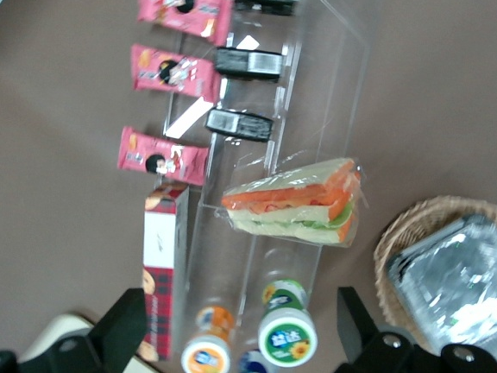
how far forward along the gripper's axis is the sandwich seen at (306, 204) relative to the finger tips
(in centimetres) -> 13.6
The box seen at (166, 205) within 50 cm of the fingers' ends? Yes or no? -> yes
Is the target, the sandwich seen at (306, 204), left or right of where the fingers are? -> right
